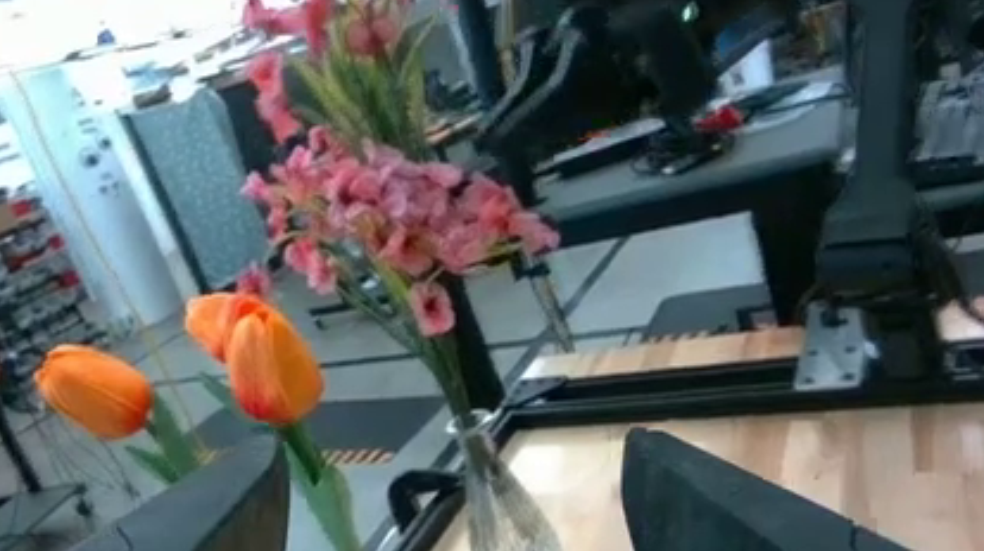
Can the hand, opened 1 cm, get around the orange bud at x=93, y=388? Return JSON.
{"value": false}
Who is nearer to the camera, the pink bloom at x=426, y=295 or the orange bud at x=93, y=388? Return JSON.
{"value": "orange bud"}
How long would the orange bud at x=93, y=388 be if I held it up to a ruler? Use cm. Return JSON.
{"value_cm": 5}
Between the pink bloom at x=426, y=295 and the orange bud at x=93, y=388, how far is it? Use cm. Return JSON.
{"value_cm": 19}
